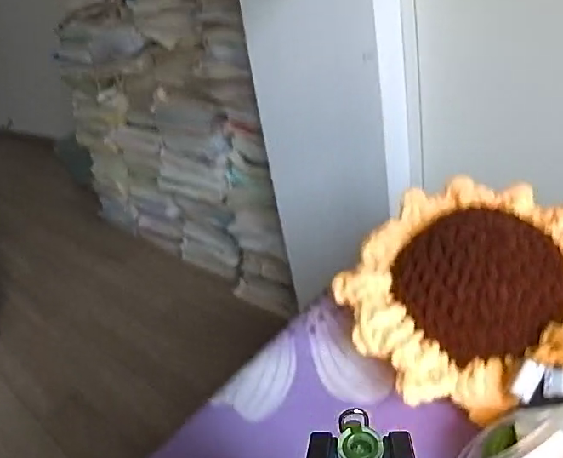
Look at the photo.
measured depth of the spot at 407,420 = 327 mm.
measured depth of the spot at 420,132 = 725 mm.
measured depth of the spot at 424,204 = 423 mm.
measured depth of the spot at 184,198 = 1308 mm.
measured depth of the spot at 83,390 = 1119 mm.
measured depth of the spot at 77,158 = 1857 mm.
